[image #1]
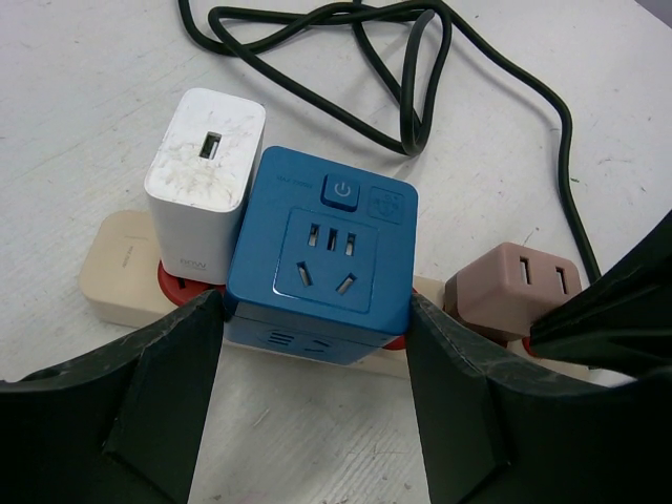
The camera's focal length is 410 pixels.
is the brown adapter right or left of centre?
right

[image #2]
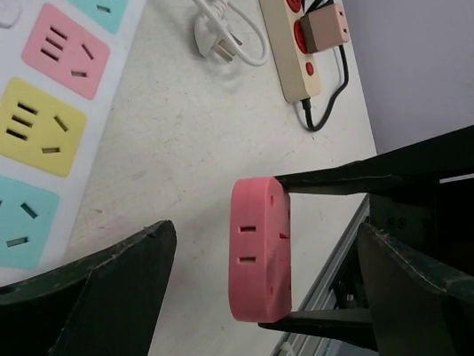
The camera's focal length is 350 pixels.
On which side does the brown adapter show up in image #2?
right

